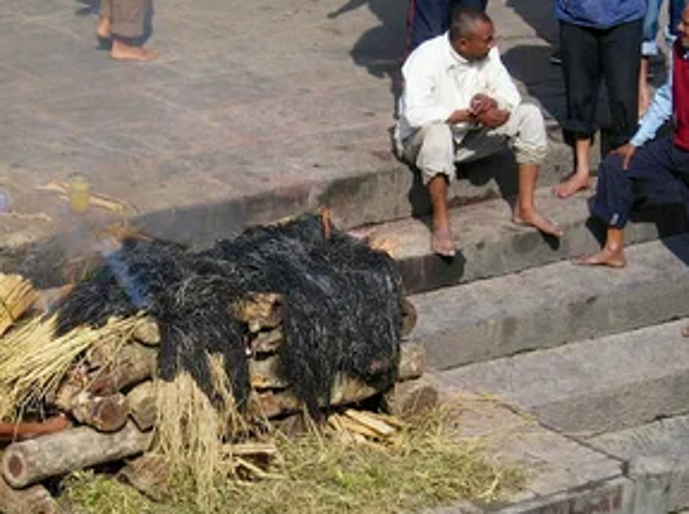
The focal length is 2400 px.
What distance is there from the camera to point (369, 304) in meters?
8.16

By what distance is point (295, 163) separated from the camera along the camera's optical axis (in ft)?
32.7

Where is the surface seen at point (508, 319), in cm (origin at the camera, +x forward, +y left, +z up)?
(946, -64, -24)

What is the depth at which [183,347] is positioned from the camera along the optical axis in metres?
7.67

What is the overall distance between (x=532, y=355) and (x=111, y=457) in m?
2.48

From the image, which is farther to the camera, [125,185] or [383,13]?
[383,13]

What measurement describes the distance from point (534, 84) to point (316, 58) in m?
1.06

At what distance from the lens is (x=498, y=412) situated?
855 centimetres

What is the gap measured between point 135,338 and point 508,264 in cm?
253

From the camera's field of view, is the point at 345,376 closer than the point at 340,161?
Yes

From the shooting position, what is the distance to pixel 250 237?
840cm

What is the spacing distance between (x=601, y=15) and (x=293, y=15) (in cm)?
253

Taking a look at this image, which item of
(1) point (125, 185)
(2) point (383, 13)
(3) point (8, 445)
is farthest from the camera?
(2) point (383, 13)

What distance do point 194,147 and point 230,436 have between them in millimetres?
2560

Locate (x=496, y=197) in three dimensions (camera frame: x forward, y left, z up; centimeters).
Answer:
(1019, -64, 25)

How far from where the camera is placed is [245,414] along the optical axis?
7854mm

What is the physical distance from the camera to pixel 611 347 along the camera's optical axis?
31.8 ft

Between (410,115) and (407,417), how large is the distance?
1708 millimetres

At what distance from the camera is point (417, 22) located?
35.0 feet

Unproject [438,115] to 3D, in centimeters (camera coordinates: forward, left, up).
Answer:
(954, -38, 56)

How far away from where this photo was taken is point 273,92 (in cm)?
1098

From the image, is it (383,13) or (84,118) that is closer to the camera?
(84,118)

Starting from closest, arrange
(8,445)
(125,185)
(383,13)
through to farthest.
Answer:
(8,445) → (125,185) → (383,13)
